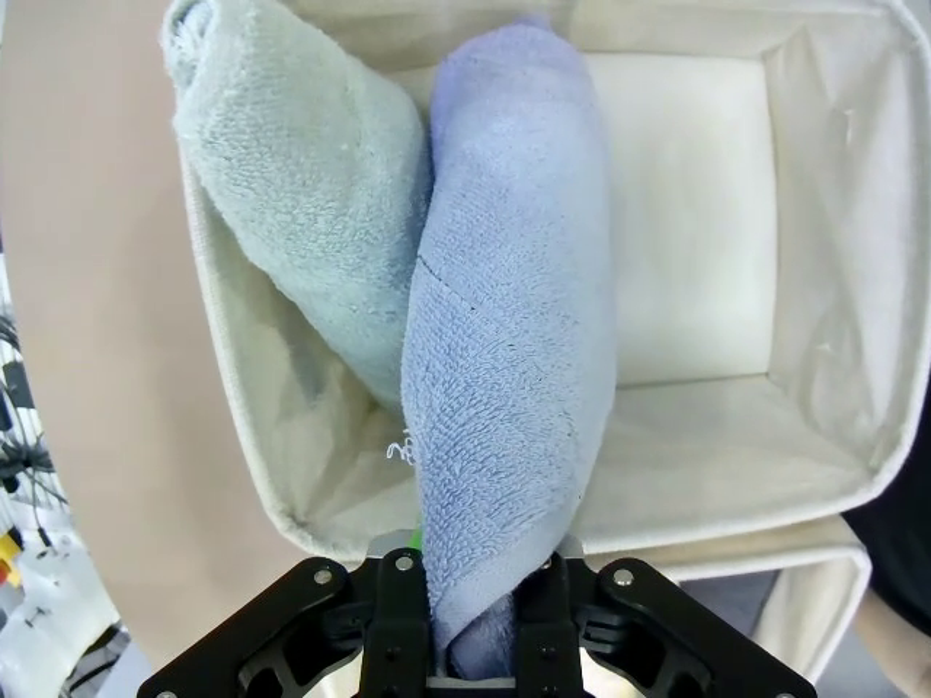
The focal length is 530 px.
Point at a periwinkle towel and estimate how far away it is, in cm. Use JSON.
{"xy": [509, 378], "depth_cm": 11.5}
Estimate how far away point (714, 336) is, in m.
0.297
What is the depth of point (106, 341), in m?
0.335
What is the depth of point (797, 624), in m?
0.250
